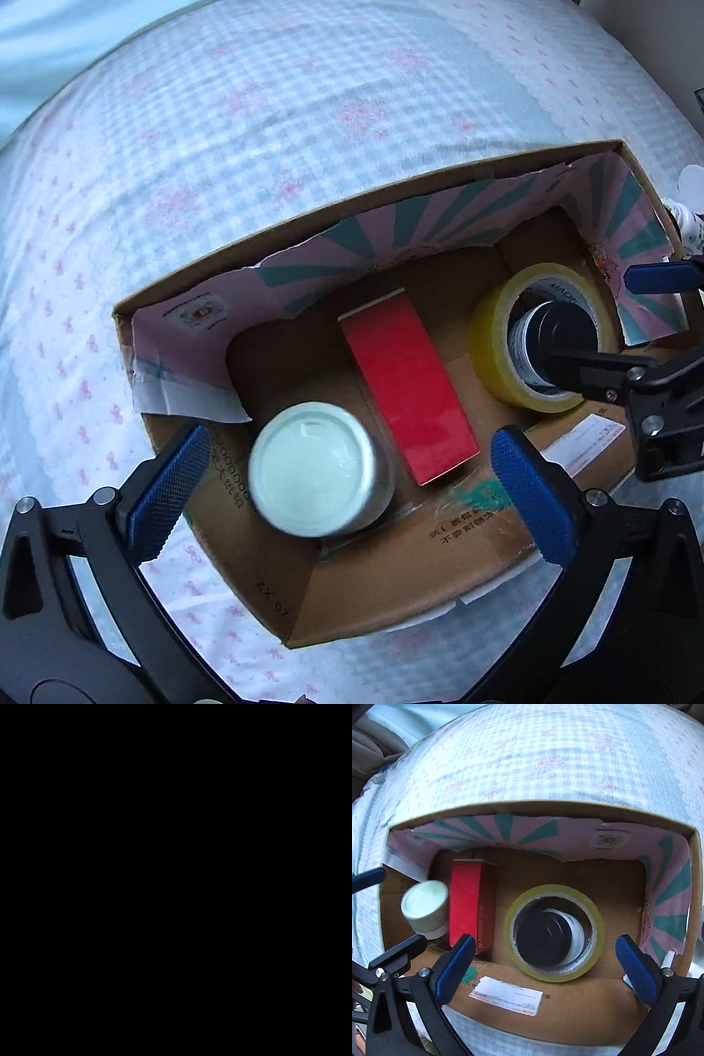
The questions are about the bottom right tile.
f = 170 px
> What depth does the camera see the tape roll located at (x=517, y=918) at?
15.2 centimetres
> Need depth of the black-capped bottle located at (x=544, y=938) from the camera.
13.7 centimetres
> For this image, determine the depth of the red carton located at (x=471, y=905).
16.7 centimetres
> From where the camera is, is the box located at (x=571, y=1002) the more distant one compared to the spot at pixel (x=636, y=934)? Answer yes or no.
No
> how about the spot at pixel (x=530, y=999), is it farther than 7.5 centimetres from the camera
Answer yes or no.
Yes
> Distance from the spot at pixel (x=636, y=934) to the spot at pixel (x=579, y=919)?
7.7 centimetres
